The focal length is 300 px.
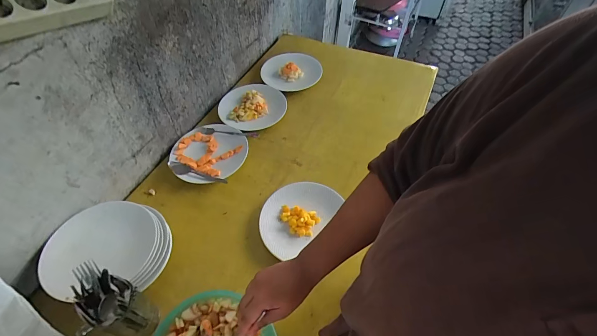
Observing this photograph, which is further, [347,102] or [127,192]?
[347,102]

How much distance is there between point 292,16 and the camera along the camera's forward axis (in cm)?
120.4

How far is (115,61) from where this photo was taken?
1.967 feet

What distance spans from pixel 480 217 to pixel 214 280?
1.827ft

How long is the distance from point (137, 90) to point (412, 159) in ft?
1.978

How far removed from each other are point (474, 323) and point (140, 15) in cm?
72.2

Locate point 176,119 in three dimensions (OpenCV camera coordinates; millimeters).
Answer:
(-331, -131, 826)

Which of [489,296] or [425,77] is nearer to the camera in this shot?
[489,296]

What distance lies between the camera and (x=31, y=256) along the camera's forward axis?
1.897ft

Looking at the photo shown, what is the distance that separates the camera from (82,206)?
0.638m

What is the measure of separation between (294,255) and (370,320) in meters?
0.379

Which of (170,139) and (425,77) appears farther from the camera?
(425,77)

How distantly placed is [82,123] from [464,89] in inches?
25.05

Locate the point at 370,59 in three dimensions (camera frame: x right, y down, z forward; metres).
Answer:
(0.241, -0.366, 1.022)

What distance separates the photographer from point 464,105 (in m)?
0.279

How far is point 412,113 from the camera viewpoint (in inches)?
36.27

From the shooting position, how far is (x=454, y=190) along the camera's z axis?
0.755 ft

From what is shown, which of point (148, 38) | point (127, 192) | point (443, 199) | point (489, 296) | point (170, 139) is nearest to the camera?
point (489, 296)

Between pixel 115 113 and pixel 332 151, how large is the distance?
0.519 metres

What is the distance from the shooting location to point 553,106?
0.192 meters

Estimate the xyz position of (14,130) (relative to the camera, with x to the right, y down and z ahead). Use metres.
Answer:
(-0.448, -0.059, 0.479)

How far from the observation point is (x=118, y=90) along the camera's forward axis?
62.8 cm

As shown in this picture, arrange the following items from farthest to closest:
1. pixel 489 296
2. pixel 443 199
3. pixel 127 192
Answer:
1. pixel 127 192
2. pixel 443 199
3. pixel 489 296
